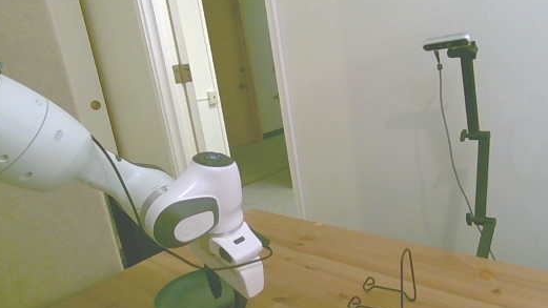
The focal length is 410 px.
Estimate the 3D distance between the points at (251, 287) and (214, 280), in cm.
15.9
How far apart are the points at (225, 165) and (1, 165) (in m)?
0.304
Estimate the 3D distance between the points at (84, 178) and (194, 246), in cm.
28.2
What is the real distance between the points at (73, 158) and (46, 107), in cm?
6.4
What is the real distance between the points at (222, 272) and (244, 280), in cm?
8.3
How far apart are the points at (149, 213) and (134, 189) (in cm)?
7.2
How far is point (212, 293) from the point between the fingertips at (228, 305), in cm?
4.2
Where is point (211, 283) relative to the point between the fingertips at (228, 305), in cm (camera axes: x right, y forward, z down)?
-3.4, -0.3, -4.7
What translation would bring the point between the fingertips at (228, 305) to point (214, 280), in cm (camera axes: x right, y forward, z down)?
-3.0, -0.2, -5.3
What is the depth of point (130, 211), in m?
0.678
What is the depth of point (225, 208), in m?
0.700
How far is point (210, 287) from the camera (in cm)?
86.7
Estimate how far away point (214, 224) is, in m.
0.678
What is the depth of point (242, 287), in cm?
74.7
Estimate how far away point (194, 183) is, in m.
0.658
